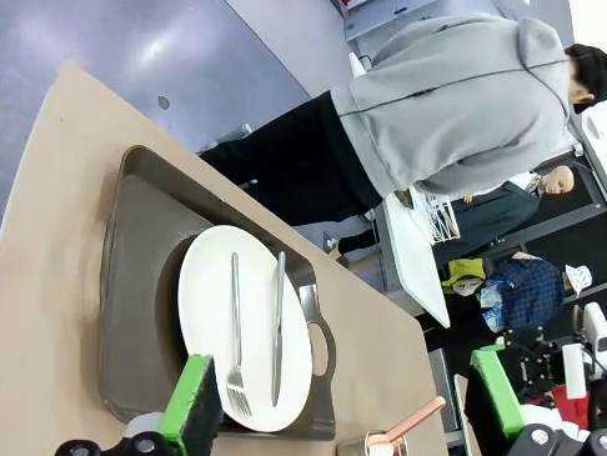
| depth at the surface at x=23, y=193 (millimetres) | 337 |
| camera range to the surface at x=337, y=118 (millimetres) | 1125 |
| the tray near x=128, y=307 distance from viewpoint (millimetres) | 403 |
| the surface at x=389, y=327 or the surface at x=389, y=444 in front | surface at x=389, y=444 |
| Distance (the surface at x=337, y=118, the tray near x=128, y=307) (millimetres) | 842 |
